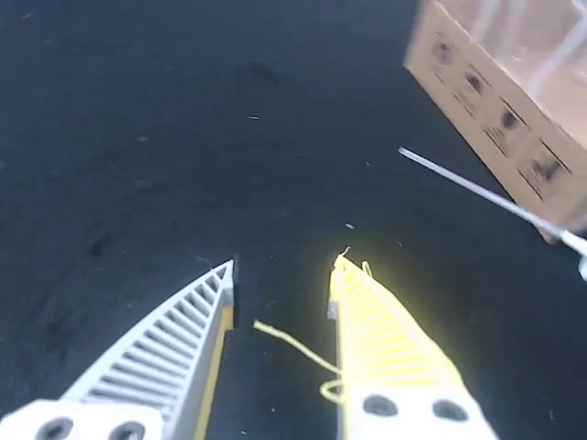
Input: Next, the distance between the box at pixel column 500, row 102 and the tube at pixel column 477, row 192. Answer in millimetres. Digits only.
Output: 51
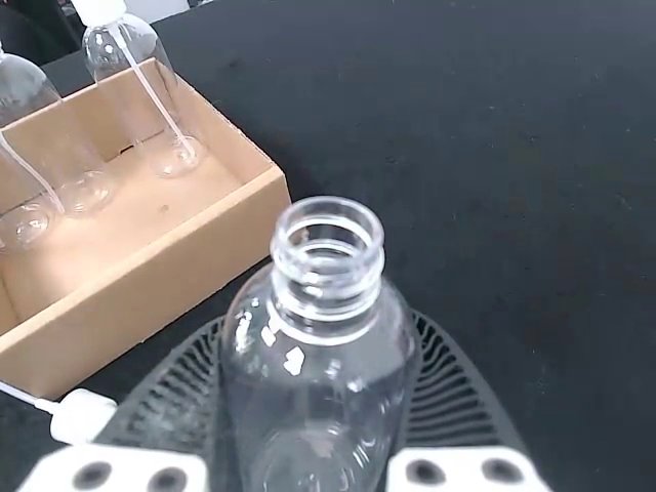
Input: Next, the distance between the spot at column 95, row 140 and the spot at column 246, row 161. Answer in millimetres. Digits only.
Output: 111
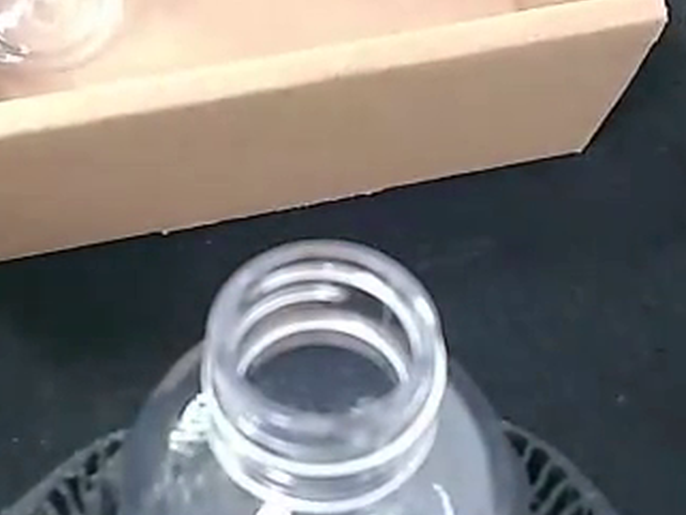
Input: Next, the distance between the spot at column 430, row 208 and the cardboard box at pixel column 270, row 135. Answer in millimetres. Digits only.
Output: 51
